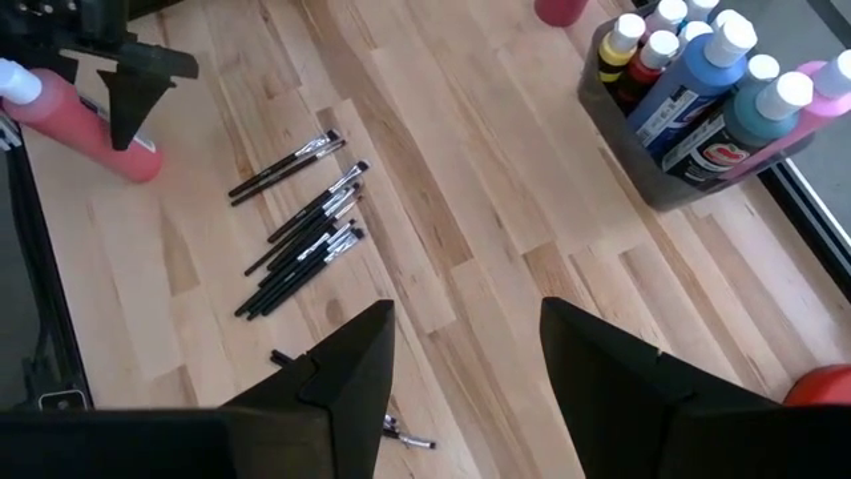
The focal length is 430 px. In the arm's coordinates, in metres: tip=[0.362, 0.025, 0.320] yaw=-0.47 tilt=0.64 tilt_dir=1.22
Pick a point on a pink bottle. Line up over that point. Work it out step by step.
Pink bottle: at (43, 105)
Spot straight below the gripper: (473, 352)
Offset right in the image ≈ -0.345 m
Offset up in the image ≈ 0.187 m
Image right, in the arm's axes = (cos(yaw), sin(yaw)) = (cos(-0.47), sin(-0.47)) = (0.892, -0.453)
Image up, in the arm's axes = (-sin(yaw), cos(yaw)) = (0.453, 0.892)
Move = offset right · image right + offset up · image up = -0.345 · (0.892, -0.453) + 0.187 · (0.453, 0.892) = (-0.223, 0.323) m
Target = tip + move = (0.362, 0.025) + (-0.223, 0.323) = (0.139, 0.348) m
Distance to move = √((-0.223)² + 0.323²) = 0.393 m
Lined up before the move (within 0.02 m)? 0.393 ≥ 0.02, so no
